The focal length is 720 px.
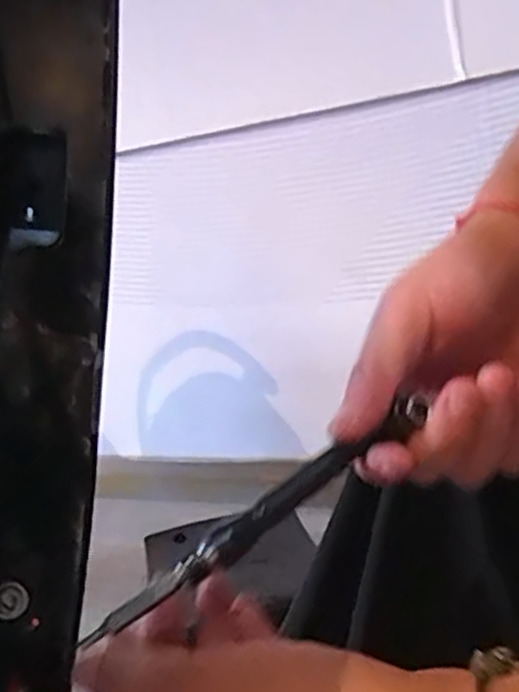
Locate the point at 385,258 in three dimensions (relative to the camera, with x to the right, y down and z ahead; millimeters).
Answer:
(212, -148, 1226)

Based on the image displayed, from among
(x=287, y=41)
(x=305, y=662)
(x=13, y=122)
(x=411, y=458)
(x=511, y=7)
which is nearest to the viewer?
(x=305, y=662)

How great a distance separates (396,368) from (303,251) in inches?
37.22

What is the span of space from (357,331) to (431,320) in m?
0.980

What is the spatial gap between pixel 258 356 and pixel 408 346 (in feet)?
3.179

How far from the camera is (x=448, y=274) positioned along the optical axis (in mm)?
282

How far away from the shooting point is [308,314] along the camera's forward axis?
1.239 m

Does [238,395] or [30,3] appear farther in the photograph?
[238,395]

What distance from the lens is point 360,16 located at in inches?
47.00

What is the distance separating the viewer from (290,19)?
118.6cm

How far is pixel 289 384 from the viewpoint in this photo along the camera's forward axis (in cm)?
127.0

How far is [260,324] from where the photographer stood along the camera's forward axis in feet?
4.024

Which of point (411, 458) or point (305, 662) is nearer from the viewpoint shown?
point (305, 662)

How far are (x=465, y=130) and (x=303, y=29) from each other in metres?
0.321

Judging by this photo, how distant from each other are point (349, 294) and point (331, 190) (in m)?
0.180

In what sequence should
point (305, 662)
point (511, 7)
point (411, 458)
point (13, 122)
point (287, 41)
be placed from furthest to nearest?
1. point (287, 41)
2. point (511, 7)
3. point (411, 458)
4. point (13, 122)
5. point (305, 662)

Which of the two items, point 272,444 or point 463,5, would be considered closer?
point 463,5

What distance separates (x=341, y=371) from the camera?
1265mm

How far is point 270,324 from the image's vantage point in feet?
4.033

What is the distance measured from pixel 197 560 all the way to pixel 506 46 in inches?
41.38

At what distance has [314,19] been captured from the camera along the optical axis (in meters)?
1.190

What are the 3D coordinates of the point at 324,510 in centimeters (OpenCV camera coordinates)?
(11.2, 28.5, 127.5)

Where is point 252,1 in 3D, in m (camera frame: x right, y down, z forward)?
(-0.011, -0.568, 1.165)
